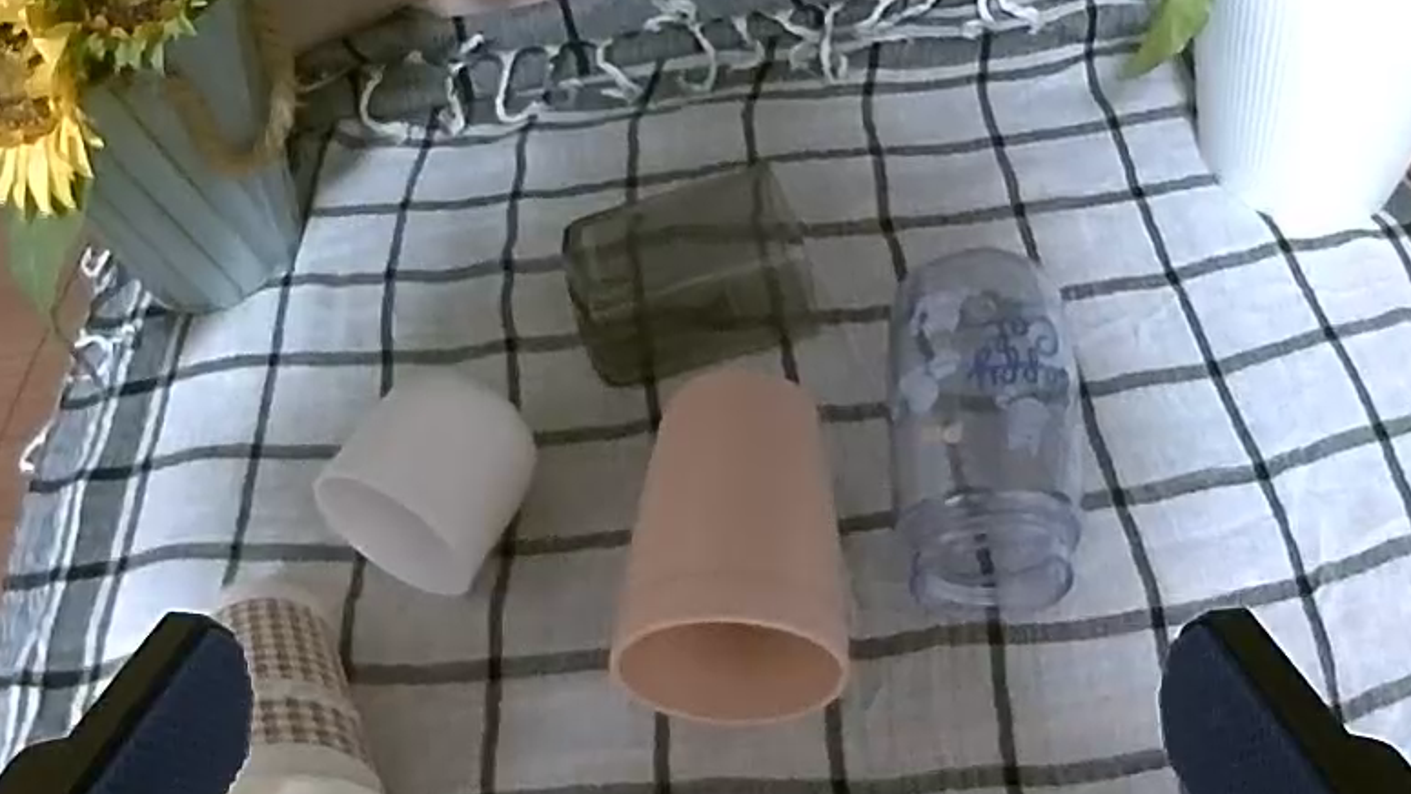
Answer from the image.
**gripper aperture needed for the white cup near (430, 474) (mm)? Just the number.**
65

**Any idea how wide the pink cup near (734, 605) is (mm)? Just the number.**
65

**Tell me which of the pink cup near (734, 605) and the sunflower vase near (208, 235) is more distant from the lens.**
sunflower vase

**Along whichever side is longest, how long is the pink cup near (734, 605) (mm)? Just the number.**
121

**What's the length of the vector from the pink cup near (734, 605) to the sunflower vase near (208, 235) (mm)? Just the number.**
333

